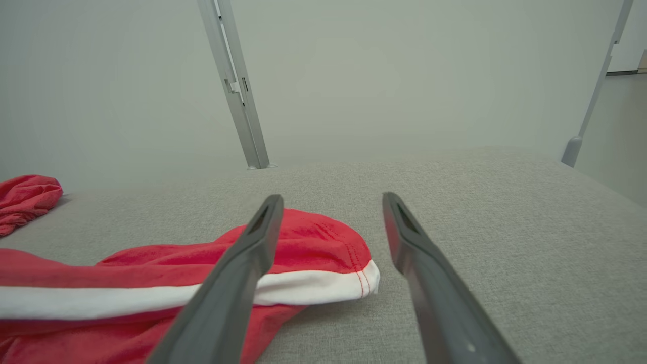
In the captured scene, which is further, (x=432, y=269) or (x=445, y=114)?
(x=445, y=114)

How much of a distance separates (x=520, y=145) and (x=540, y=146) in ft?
0.21

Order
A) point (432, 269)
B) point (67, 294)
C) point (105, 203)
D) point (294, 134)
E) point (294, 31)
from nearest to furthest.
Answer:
point (432, 269), point (67, 294), point (105, 203), point (294, 31), point (294, 134)

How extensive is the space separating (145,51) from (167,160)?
0.32 m

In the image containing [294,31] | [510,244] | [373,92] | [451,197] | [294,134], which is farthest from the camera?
[294,134]

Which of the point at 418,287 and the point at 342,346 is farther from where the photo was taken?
the point at 342,346

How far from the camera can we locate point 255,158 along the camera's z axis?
2.610 ft

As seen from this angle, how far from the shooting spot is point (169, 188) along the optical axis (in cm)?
44.2

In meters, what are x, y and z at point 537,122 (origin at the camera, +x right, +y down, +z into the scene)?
(0.626, -0.169, 0.711)

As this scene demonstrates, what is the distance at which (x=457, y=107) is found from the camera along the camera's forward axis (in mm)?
698

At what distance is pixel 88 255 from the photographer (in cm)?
29.6

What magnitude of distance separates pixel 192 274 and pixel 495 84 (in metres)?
0.81

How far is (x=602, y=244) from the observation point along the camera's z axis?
9.03 inches

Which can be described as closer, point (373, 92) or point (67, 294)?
point (67, 294)

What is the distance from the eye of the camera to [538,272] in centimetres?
21.3

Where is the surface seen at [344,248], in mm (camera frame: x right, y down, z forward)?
(18, 57, 205)

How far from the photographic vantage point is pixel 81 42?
63.0cm

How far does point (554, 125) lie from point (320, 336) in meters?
0.91

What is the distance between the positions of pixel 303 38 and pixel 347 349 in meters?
0.66

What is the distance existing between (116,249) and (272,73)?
536 mm

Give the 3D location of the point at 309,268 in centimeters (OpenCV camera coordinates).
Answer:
(-1.1, 7.0, 19.7)

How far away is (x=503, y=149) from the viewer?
1.437 feet

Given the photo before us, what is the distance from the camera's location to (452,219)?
28.1 cm
